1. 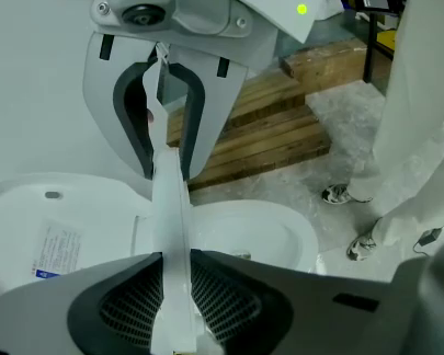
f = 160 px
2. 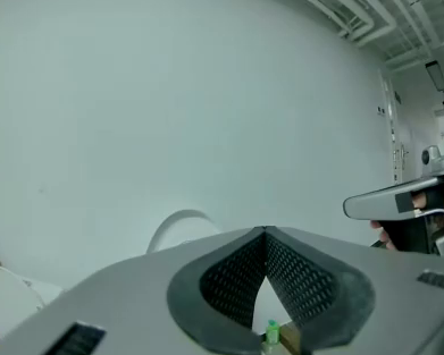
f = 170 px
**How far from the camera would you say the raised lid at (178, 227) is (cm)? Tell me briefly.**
Approximately 73.5 cm.

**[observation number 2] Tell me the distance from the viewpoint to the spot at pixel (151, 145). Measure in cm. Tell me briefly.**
72.9 cm or so.

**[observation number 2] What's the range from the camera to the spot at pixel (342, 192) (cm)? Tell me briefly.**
Around 107.4 cm.

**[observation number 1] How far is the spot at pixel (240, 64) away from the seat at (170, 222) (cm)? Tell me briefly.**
Approximately 11.6 cm.

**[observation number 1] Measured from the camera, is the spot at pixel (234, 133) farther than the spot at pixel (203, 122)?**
yes

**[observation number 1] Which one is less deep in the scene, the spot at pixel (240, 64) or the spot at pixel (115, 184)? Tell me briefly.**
The spot at pixel (240, 64).

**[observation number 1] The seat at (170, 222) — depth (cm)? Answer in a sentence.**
That's 11.7 cm.

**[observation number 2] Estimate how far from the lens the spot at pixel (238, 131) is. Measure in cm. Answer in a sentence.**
Its depth is about 82.9 cm.

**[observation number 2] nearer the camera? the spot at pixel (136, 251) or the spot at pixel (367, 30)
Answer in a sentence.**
The spot at pixel (136, 251) is nearer.

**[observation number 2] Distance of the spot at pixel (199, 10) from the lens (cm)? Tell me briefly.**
Roughly 71.6 cm.

